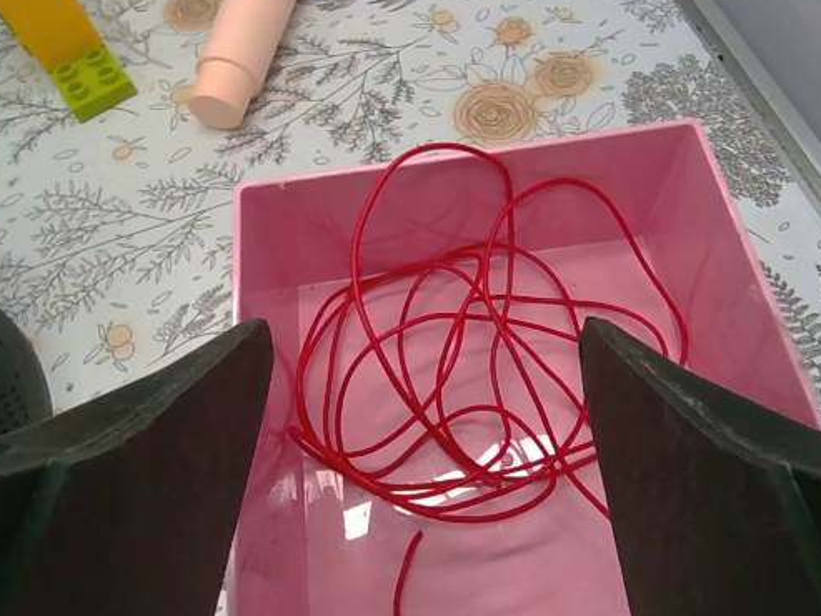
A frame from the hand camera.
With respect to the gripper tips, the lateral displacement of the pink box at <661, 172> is 80 mm right.
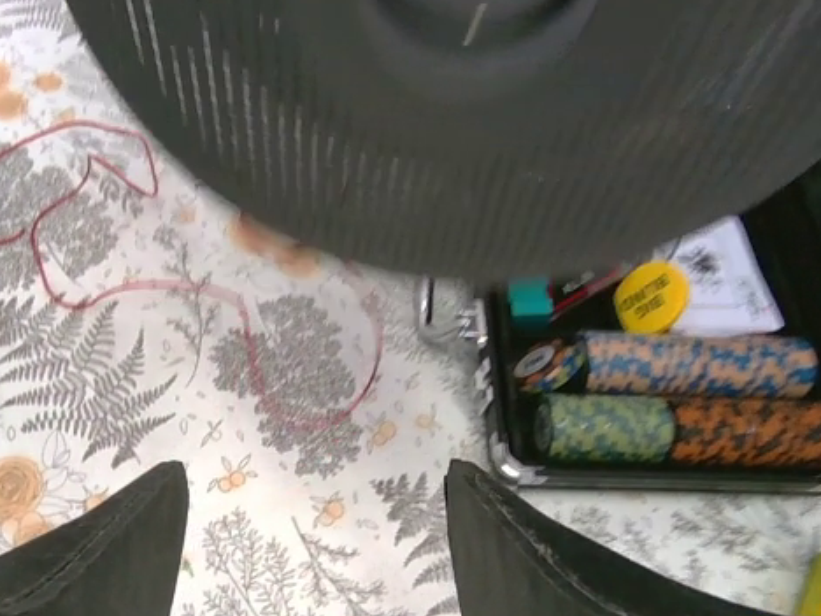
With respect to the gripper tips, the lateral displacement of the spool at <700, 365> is 223 mm right.
